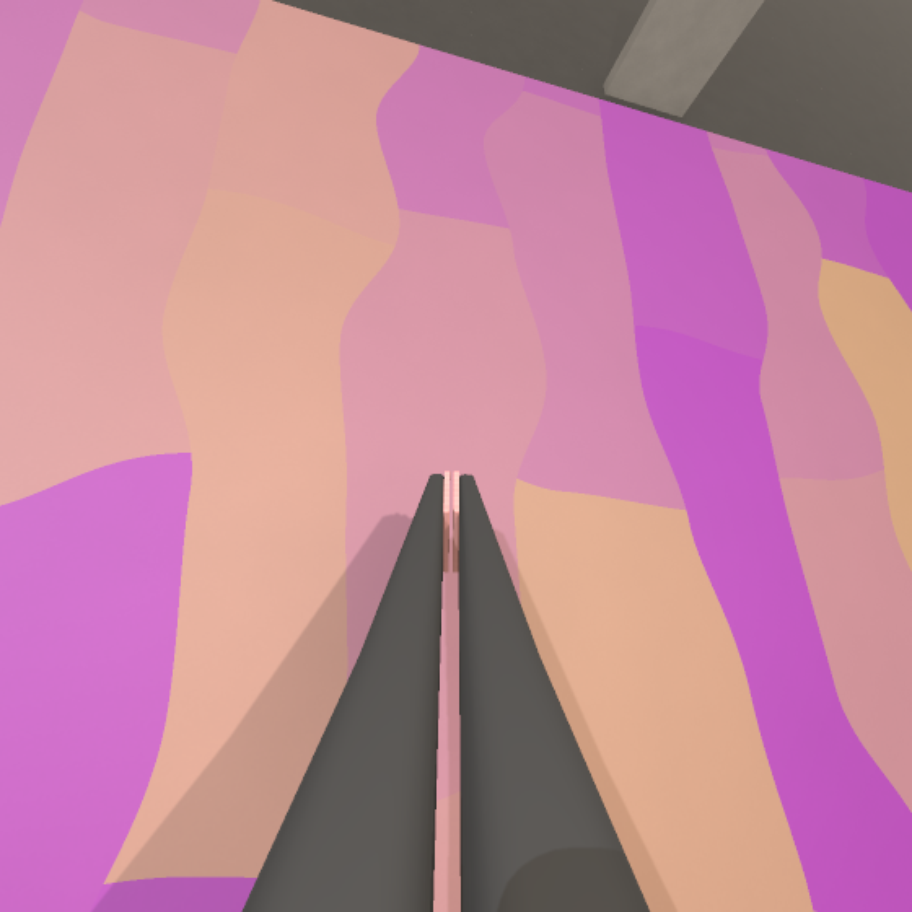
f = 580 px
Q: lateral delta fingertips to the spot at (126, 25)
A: 0.100 metres to the left.
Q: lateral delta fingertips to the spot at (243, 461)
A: 0.049 metres to the left.
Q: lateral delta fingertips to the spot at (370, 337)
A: 0.023 metres to the left.
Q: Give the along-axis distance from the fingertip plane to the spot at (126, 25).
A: 0.109 metres.
